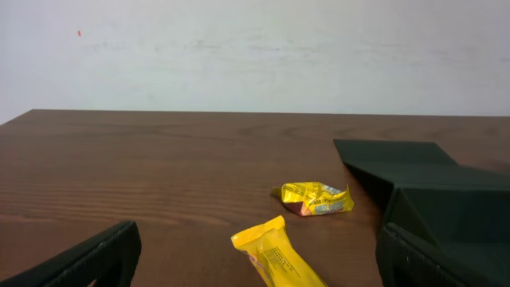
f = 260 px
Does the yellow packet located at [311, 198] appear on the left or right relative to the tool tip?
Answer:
Should be right.
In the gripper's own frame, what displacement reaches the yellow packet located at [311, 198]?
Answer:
Move the gripper 2.7 in right, 5.4 in down and 7.7 in forward.
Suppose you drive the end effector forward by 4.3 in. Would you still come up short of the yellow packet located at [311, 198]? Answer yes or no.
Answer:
yes
